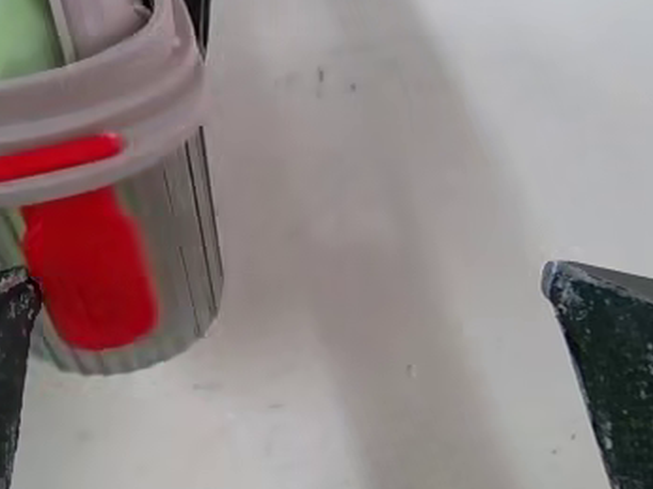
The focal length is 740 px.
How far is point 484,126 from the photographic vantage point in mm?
217

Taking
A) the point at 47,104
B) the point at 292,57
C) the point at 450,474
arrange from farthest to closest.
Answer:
the point at 292,57 > the point at 450,474 > the point at 47,104

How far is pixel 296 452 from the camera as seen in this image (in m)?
0.163

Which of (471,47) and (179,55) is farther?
(471,47)

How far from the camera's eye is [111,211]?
0.097 meters

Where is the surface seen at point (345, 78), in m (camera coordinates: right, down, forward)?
(0.005, -0.050, 0.226)

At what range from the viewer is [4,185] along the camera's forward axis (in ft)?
0.287

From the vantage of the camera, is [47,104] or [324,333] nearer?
[47,104]

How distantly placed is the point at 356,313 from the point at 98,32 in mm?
107

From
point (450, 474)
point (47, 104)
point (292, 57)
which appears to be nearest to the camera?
point (47, 104)

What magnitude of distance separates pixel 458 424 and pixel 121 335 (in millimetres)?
86

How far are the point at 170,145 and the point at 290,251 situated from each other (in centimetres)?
9.9

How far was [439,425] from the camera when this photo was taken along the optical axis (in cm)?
16.7

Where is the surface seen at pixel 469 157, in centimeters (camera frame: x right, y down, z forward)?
(3.9, -2.4, 21.0)

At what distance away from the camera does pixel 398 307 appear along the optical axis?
0.183 meters

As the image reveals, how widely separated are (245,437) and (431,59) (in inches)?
5.13

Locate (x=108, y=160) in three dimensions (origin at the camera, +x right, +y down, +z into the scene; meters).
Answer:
(-0.027, -0.011, 0.090)

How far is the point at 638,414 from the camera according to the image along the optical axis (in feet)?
0.282

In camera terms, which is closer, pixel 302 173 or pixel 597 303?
pixel 597 303

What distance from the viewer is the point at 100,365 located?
0.390ft

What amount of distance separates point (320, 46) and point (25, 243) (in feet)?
0.510

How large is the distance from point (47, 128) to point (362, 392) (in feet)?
0.348

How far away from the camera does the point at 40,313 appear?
0.104 metres
